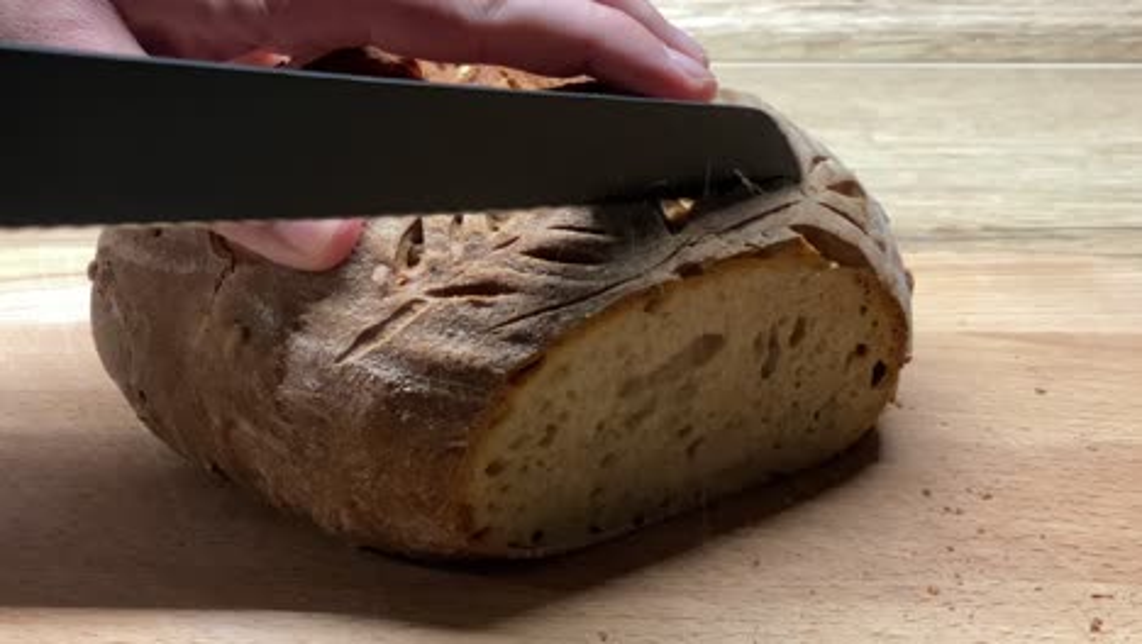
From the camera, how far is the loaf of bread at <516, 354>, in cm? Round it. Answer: 71
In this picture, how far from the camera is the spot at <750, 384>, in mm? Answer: 770
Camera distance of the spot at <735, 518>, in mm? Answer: 768
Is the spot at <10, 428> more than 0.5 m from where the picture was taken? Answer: Yes
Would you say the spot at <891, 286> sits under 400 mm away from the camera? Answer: No
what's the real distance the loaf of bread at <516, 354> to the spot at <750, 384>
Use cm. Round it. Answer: 9
